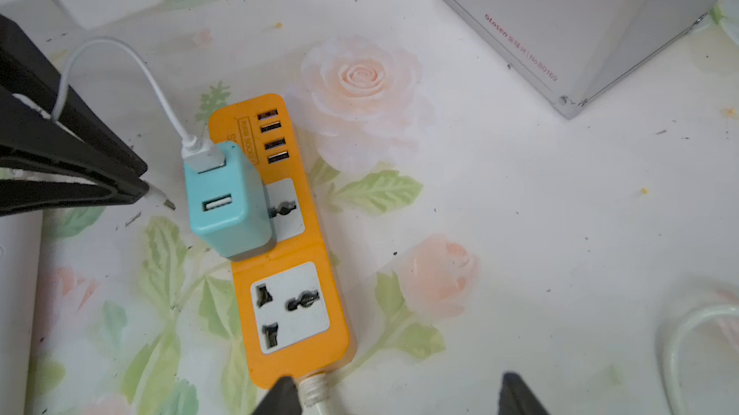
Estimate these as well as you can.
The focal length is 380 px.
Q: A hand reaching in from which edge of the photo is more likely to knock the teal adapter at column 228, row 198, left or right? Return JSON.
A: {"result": "left"}
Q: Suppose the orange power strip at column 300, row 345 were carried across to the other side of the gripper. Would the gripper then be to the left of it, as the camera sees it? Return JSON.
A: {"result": "yes"}
